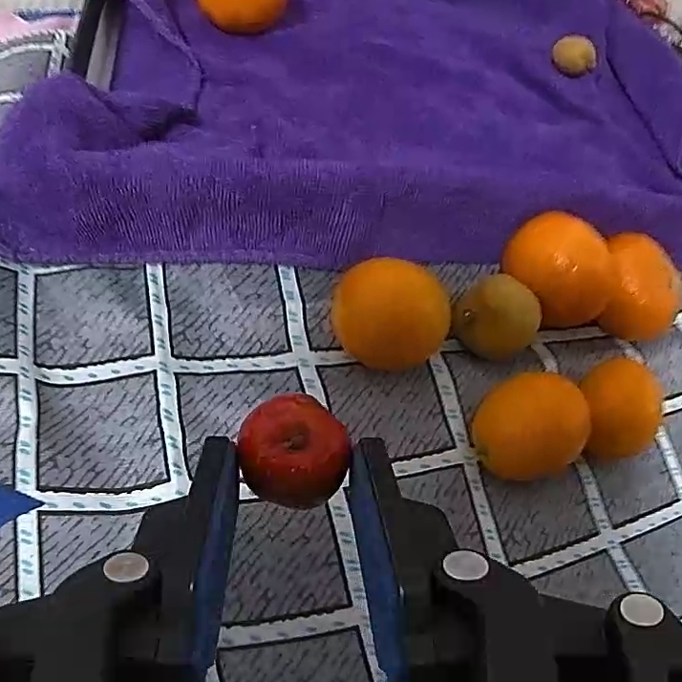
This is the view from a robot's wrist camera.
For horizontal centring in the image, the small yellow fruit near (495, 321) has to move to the left.
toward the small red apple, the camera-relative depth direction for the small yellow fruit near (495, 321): closer
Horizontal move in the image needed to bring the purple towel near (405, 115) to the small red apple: left.
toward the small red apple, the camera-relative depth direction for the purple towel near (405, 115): closer
